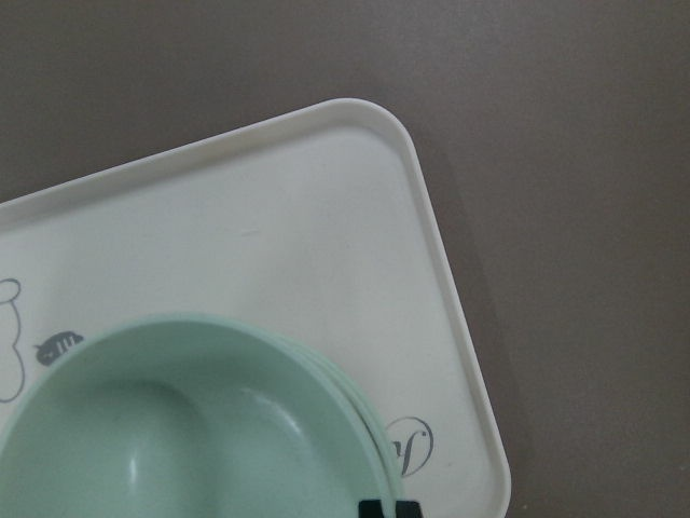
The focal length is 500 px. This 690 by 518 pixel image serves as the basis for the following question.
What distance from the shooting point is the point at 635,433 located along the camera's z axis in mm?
234

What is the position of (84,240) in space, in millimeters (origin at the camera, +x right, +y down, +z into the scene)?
(-138, -9, 262)

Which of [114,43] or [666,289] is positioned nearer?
[666,289]

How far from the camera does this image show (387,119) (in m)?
0.24

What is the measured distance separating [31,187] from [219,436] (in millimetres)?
170

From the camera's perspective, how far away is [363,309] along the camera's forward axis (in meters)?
0.25

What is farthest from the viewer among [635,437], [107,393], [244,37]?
[244,37]

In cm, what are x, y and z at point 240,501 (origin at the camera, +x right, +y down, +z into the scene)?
(-4.5, 10.5, 21.5)

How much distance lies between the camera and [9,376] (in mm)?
262

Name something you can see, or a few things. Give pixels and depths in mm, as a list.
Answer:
- bowl [182, 432]: 214 mm

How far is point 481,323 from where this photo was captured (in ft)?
0.80

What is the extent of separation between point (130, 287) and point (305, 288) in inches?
3.60

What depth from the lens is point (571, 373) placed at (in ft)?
0.78

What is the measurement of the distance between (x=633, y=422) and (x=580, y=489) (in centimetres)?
4.0

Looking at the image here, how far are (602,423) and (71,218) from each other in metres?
0.29

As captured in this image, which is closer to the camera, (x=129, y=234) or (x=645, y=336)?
(x=645, y=336)

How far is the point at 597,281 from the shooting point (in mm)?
240

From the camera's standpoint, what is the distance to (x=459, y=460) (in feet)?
0.78
